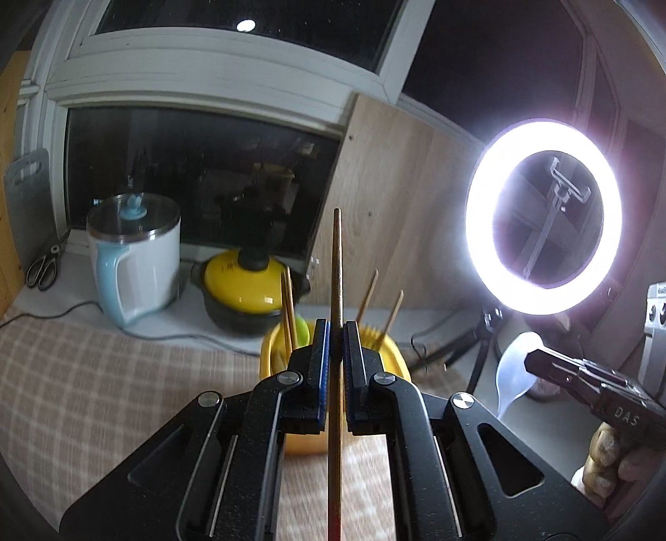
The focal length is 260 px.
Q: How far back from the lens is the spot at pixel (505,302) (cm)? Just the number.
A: 29.8
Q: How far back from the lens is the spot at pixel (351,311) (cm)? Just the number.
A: 54.4
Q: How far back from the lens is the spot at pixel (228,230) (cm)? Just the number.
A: 52.0
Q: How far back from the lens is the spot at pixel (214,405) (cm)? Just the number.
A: 6.2
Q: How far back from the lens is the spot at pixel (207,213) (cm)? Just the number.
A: 48.5
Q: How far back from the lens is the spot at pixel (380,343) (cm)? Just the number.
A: 28.0
